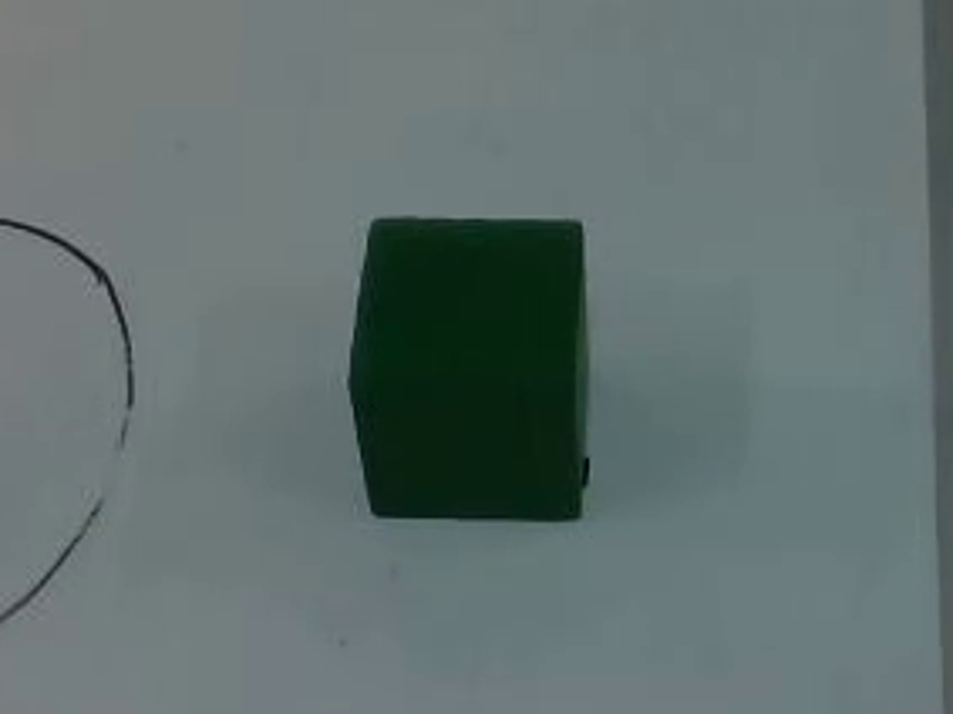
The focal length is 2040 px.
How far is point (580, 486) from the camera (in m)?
0.46
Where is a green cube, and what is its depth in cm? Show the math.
Pixel: (476, 372)
Edge pixels: (468, 220), (468, 520)
Apparent size = 520 - 220 = 300 px
Real size ~ 6.8 cm
Distance from the camera = focal length * real size / apparent size = 2040 * 6.8 / 300 = 46.2 cm
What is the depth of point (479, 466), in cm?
45.2
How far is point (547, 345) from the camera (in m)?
0.43
